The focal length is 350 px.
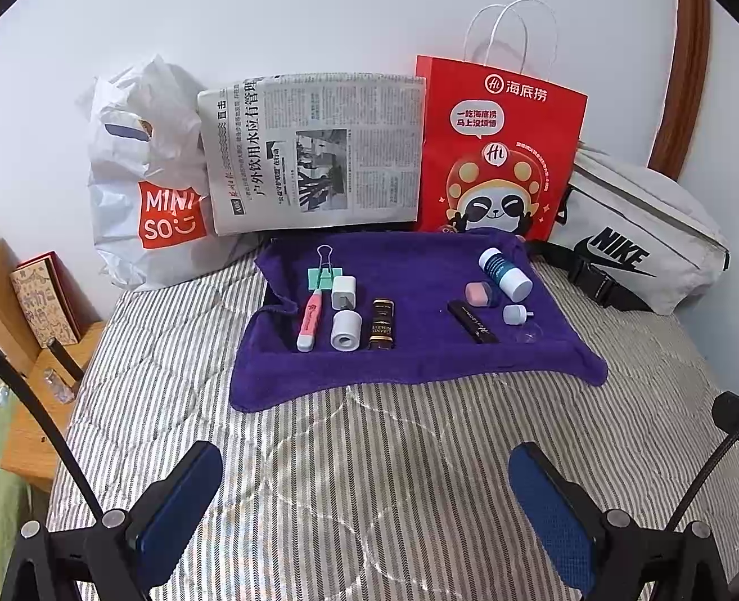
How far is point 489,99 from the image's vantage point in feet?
1.186

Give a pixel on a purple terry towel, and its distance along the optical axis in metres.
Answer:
(405, 360), 0.304 metres

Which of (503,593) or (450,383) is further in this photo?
(450,383)

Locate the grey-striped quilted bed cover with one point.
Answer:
(372, 462)

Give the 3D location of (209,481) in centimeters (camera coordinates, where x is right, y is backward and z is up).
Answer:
(-4.7, -8.3, -5.2)

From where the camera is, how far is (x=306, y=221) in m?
0.413

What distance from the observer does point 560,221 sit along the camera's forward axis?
48.0 cm

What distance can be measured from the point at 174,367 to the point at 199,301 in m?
0.106

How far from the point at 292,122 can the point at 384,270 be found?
22.2 centimetres

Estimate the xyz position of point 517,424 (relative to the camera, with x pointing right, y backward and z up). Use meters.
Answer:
(0.141, -0.289, -0.112)

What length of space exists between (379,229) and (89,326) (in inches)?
26.93

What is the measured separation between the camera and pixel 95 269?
0.543 m

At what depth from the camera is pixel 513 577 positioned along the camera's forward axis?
0.593 feet

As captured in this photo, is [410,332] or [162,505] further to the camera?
[410,332]

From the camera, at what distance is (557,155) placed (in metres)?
0.407

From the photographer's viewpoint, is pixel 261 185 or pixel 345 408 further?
pixel 261 185

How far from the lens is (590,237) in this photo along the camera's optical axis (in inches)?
17.69

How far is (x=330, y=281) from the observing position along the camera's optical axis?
16.17 inches

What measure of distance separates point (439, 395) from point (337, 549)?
0.551 feet
